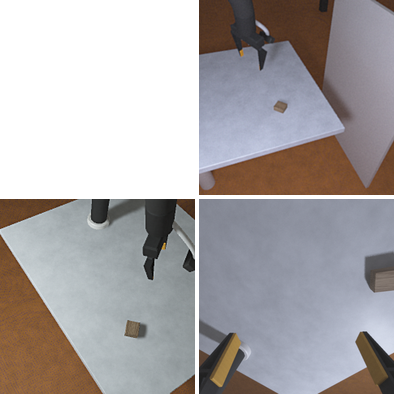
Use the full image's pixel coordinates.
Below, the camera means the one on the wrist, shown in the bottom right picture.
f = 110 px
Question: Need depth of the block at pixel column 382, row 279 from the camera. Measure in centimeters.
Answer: 21.1

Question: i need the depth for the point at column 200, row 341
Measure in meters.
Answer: 0.456

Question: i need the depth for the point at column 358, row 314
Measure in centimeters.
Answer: 27.6

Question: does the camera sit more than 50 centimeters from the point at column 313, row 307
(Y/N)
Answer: N

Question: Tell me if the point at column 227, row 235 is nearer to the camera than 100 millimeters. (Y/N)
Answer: N

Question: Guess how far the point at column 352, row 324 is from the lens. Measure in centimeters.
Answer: 29.1

